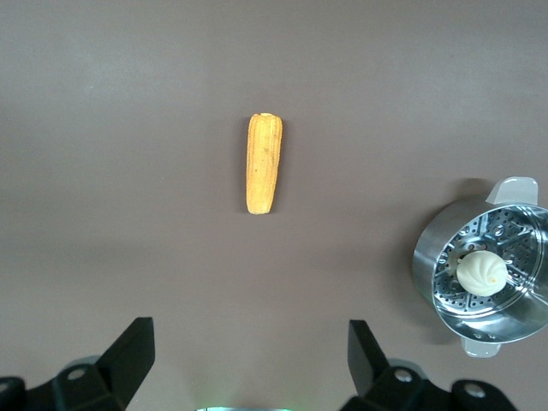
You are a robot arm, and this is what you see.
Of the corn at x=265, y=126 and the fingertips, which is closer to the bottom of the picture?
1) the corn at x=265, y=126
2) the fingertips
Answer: 2) the fingertips
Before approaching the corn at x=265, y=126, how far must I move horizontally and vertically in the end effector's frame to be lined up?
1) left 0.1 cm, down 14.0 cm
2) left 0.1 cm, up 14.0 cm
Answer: 2) left 0.1 cm, up 14.0 cm
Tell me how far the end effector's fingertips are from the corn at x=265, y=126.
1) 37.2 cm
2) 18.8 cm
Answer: 1) 37.2 cm
